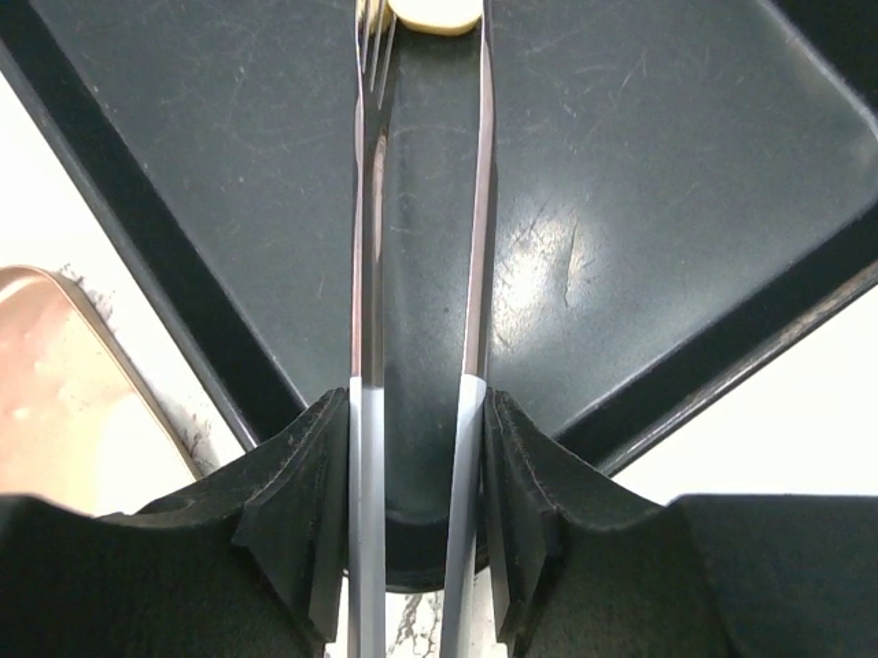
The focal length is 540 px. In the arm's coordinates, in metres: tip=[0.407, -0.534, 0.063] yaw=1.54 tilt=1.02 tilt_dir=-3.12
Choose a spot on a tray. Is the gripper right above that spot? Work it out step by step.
Tray: pixel (659, 178)
Spot straight below the gripper: (432, 405)
Gap right in the image ≈ 0.078 m
Gap up in the image ≈ 0.075 m
Image right, in the arm's axes = (cos(yaw), sin(yaw)) = (cos(1.54), sin(1.54)) = (0.031, 1.000)
Image up, in the arm's axes = (-sin(yaw), cos(yaw)) = (-1.000, 0.031)
Move = gap right × image right + gap up × image up = 0.078 × (0.031, 1.000) + 0.075 × (-1.000, 0.031) = (-0.073, 0.080) m
Goal = tip + move = (0.407, -0.534) + (-0.073, 0.080) = (0.334, -0.454) m
Length of the move = √((-0.073)² + 0.080²) = 0.108 m
Lined up (within 0.02 m)? 0.108 ≥ 0.02, so no
